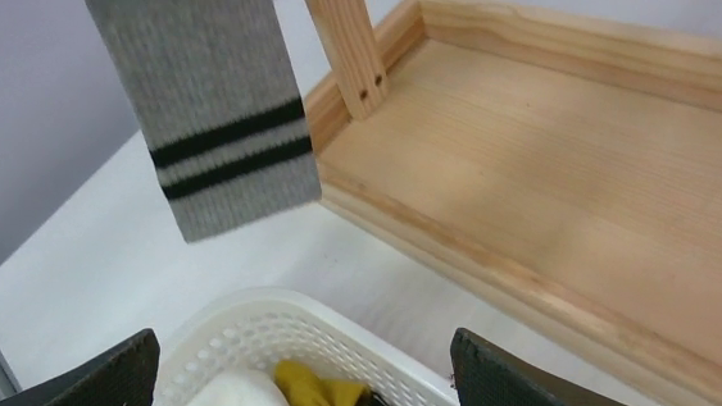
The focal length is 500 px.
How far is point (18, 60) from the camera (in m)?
0.58
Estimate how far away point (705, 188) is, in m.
0.34
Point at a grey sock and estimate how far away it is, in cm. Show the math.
Location: (190, 31)
Edges: (132, 103), (284, 50)
Apparent span = sqrt((284 - 132)^2 + (103 - 50)^2) = 161 px
Physical span: about 7.2 cm
Depth = focal length * physical span / apparent span = 500 * 7.2 / 161 = 22.4 cm
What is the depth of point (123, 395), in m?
0.12
